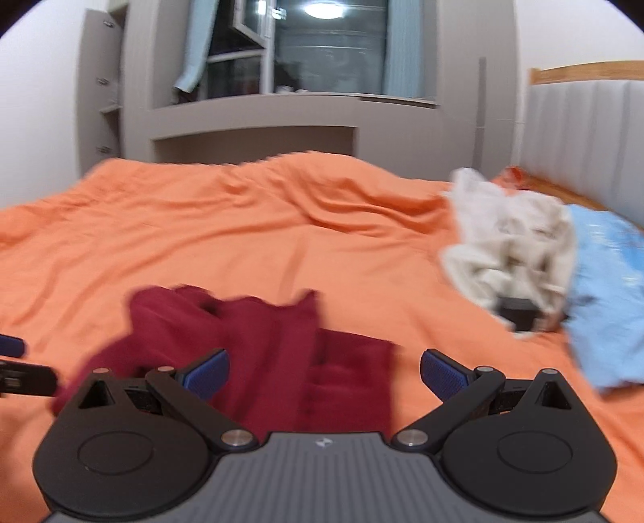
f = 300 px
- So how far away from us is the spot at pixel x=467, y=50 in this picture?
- 1244 mm.
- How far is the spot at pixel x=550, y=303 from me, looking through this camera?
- 363 mm.
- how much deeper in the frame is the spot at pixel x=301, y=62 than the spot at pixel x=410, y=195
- 1535 mm.
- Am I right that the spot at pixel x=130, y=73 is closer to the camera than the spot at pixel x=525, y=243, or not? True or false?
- False.
